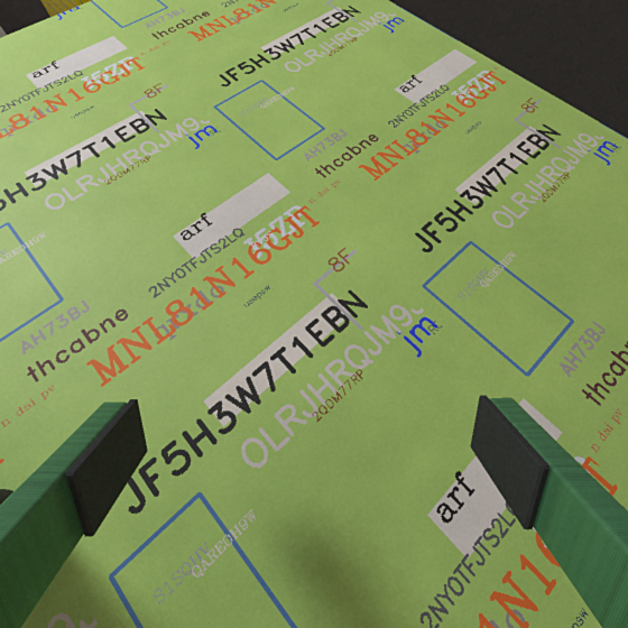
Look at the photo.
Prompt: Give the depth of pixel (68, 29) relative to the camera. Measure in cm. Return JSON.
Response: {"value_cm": 22.6}

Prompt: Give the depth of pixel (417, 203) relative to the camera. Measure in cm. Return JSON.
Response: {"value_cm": 17.3}

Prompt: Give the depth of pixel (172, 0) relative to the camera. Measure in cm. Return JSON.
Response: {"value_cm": 24.1}

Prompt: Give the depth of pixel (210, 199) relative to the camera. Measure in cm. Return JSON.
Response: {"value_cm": 17.3}

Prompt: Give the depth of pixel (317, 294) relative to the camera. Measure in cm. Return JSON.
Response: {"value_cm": 15.3}

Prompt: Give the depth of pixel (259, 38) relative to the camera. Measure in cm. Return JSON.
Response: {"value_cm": 22.5}

